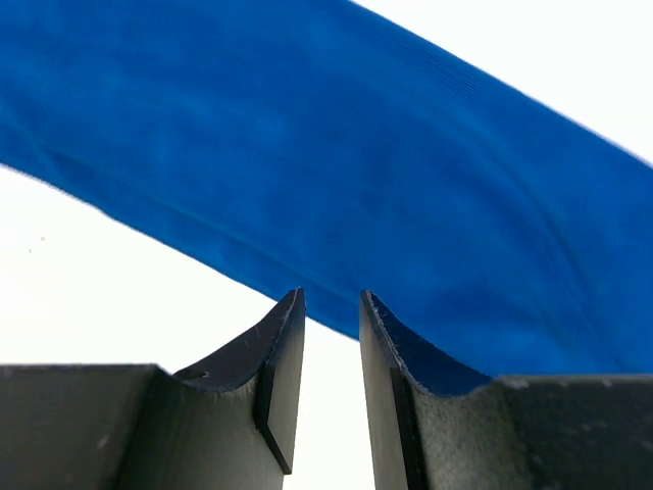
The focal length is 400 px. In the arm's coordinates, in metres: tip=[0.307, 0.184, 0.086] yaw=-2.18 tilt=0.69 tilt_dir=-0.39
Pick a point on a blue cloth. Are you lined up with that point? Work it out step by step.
Blue cloth: pixel (293, 142)
Going straight down, the gripper lands at: (355, 257)
Offset right in the image ~ -0.033 m
Offset up in the image ~ 0.061 m
Image right, in the arm's axes = (cos(yaw), sin(yaw)) = (cos(-2.18), sin(-2.18)) = (-0.572, -0.820)
Image up, in the arm's axes = (-sin(yaw), cos(yaw)) = (0.820, -0.572)
Move = offset right * image right + offset up * image up = -0.033 * (-0.572, -0.820) + 0.061 * (0.820, -0.572) = (0.069, -0.008) m
Target = tip + move = (0.307, 0.184) + (0.069, -0.008) = (0.376, 0.176) m
Length of the move = sqrt(0.069**2 + (-0.008)**2) = 0.069 m
Lined up (within 0.02 m)? 0.069 >= 0.02, so no
